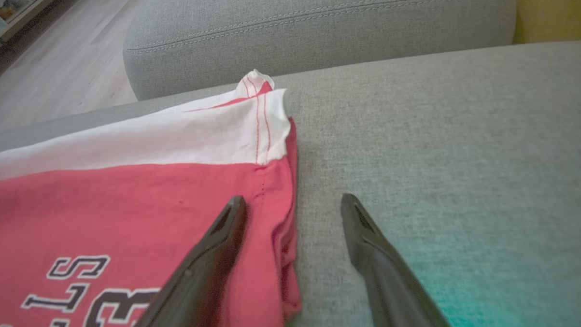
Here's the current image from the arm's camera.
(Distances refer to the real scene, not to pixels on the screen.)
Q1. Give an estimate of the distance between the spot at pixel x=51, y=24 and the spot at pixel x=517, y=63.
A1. 272.5 cm

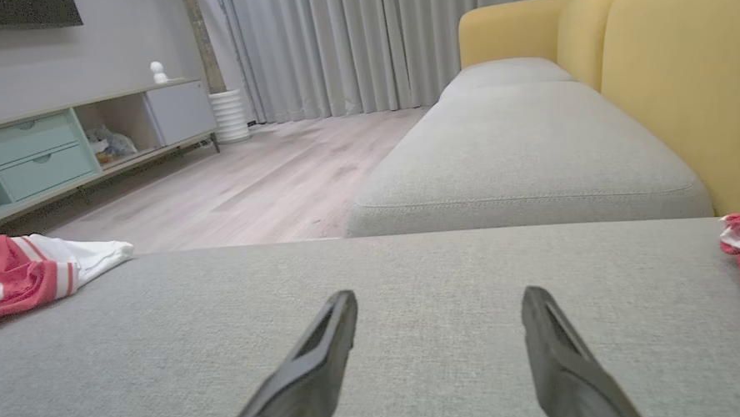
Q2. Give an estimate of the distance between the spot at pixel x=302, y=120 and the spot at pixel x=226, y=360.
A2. 387.6 cm

